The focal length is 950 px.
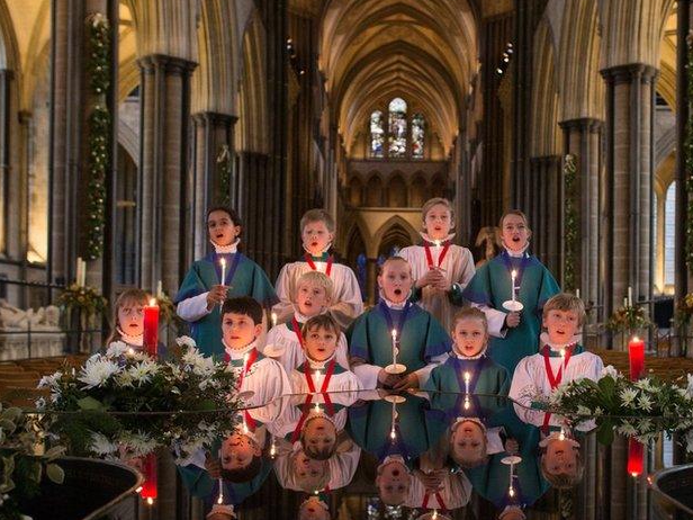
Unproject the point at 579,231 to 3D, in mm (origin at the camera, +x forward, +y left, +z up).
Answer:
(20878, -5208, 642)

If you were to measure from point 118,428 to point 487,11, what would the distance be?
1291 inches

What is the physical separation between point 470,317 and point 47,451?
11.2ft

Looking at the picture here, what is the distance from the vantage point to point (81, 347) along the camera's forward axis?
1271 cm

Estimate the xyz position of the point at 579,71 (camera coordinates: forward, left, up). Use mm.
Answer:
(21251, -5290, 4276)

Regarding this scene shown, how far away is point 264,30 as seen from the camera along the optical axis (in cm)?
2592

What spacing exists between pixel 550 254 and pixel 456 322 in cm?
1945

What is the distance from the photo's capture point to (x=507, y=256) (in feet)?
22.6

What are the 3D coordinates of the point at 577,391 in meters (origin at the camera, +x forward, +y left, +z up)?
(3.74, -0.93, -0.53)

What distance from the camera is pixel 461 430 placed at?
3.26m

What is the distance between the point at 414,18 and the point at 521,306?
148 feet

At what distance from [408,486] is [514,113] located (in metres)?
25.2

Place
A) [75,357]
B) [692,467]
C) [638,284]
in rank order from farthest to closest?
[638,284]
[75,357]
[692,467]

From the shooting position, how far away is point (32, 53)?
86.3 feet

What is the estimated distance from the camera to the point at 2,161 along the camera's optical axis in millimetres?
25620

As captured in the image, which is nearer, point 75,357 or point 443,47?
point 75,357

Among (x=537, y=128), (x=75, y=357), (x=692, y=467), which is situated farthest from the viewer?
(x=537, y=128)

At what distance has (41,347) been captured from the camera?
1443cm

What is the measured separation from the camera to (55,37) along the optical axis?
1313cm

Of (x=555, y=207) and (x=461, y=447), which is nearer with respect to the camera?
(x=461, y=447)

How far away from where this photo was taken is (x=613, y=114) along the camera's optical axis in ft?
56.7

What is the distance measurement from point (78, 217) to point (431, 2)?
1399 inches

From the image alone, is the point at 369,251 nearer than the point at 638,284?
No
